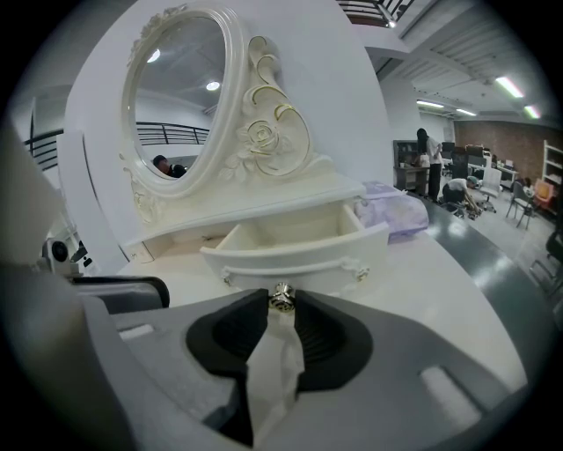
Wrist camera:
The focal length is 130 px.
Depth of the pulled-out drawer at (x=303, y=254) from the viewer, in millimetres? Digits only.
102

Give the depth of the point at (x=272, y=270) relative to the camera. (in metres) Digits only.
0.111

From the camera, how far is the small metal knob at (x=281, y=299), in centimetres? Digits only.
10.2

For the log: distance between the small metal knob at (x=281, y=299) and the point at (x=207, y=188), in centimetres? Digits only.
31.5

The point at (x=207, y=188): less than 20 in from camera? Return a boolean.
True

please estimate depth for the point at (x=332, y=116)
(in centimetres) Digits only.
21.0

